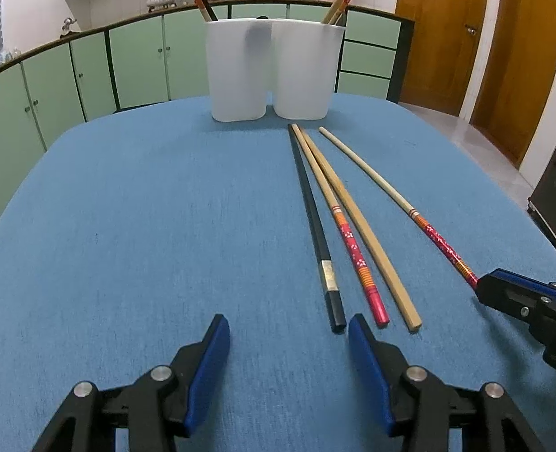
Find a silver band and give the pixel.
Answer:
(329,276)

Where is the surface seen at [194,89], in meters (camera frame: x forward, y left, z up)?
(1.770, 0.599, 0.992)

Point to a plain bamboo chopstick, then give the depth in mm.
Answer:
(366, 238), 170 mm

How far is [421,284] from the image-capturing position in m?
0.147

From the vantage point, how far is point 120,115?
354mm

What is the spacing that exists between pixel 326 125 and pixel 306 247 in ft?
0.660

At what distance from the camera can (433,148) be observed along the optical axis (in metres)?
0.297

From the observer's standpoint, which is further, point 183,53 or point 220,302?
point 183,53

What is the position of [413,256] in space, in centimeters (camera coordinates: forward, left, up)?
(16.4, -8.8, -1.8)

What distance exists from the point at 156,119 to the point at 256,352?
32.5 centimetres

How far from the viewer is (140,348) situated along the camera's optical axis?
114 millimetres

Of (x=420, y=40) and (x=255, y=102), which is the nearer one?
(x=255, y=102)

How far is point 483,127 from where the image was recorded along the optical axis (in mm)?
2079

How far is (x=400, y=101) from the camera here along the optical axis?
225.1 centimetres

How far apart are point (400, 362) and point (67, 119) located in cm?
189.1

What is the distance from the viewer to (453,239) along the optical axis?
0.584 ft

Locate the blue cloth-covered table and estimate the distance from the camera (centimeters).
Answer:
[106,251], 16.0 centimeters

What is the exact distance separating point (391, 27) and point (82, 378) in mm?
2066

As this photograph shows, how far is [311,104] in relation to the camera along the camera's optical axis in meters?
0.307

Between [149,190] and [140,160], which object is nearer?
[149,190]
